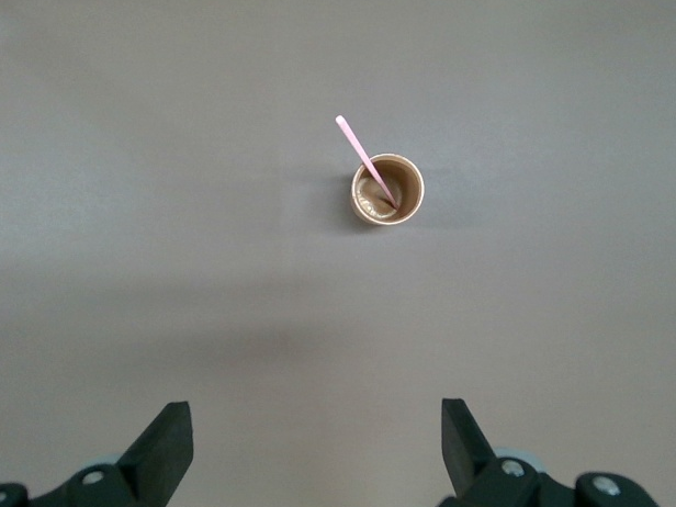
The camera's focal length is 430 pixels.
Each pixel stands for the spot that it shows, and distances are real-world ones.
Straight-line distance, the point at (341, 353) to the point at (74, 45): twenty-two inches.
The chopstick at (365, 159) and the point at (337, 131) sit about six inches from each other.
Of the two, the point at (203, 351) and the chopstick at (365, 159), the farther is the point at (203, 351).
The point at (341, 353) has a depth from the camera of twenty-four inches.
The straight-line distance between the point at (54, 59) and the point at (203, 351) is eighteen inches.
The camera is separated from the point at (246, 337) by twenty-four inches.
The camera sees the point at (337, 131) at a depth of twenty-three inches.
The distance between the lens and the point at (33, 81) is twenty-three inches.
